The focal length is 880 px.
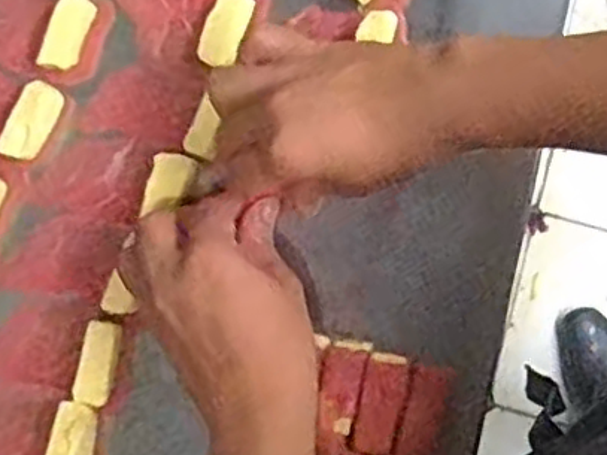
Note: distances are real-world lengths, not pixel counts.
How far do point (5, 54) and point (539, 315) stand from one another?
1024 mm

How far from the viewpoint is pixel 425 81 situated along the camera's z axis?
420 mm

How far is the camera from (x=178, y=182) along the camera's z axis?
53.4 centimetres

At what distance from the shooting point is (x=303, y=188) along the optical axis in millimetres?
514

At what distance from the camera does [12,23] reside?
582 mm

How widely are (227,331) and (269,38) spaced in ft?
0.50

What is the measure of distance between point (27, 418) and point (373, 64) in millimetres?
285

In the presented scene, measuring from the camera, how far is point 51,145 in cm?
56.4

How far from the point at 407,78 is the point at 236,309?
0.14 metres

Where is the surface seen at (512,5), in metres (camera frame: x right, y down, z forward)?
(0.129, -0.138, 0.522)

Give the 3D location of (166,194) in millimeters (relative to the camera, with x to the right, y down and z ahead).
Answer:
(-76, -21, 533)

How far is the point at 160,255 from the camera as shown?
0.47m

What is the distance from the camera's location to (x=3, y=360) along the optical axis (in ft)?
1.81

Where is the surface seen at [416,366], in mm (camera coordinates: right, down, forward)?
(64, 76, 493)

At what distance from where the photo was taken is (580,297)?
1.39m

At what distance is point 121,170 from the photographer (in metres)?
0.56
